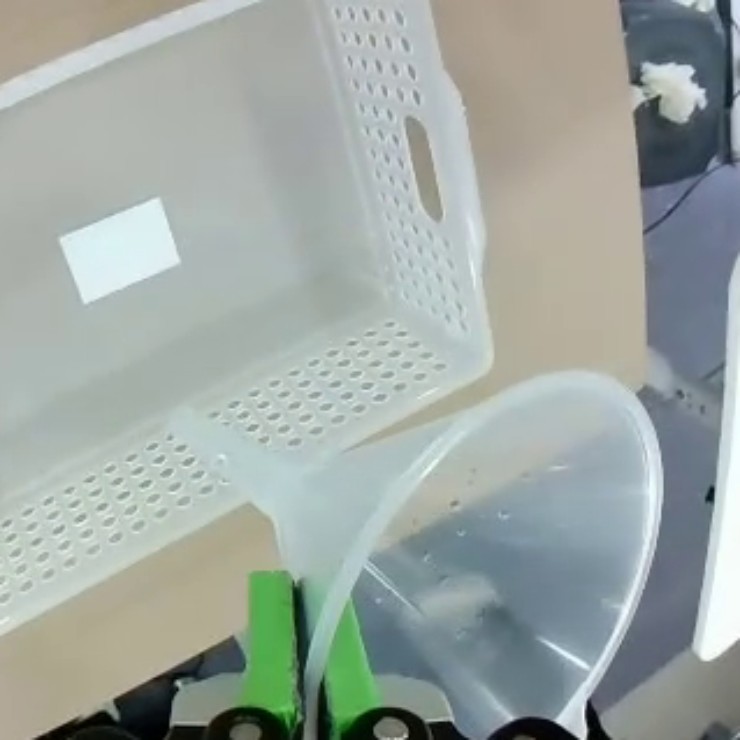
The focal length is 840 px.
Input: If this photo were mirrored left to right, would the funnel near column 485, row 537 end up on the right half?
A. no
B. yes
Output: A
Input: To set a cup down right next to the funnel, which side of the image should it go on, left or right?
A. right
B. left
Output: A
